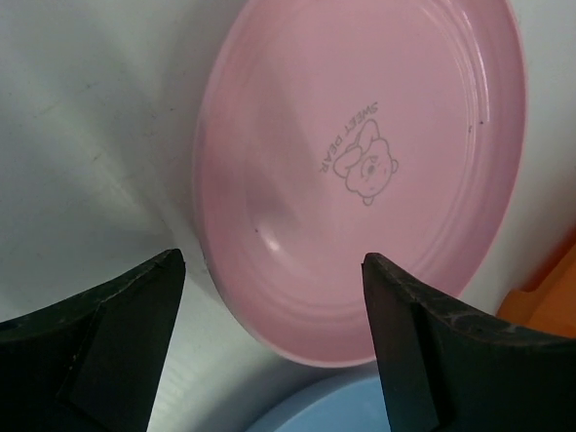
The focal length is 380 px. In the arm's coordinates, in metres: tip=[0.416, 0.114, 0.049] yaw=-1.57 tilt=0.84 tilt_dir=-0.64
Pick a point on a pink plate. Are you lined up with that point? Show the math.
Pink plate: at (361, 131)
Where the gripper would land if it went straight down: (242, 244)
Offset right in the picture ≈ 0.067 m
Offset up in the picture ≈ 0.048 m
Picture right, in the arm's axes = (cos(yaw), sin(yaw)) = (cos(-1.57), sin(-1.57)) = (0.001, -1.000)
Picture up, in the arm's axes = (-sin(yaw), cos(yaw)) = (1.000, 0.001)
Move = offset right × picture right + offset up × picture up = 0.067 × (0.001, -1.000) + 0.048 × (1.000, 0.001) = (0.048, -0.067) m
Goal = tip + move = (0.416, 0.114) + (0.048, -0.067) = (0.464, 0.047) m
Length of the move = √(0.048² + (-0.067)²) = 0.082 m
Lined up (within 0.02 m)? 0.082 ≥ 0.02, so no
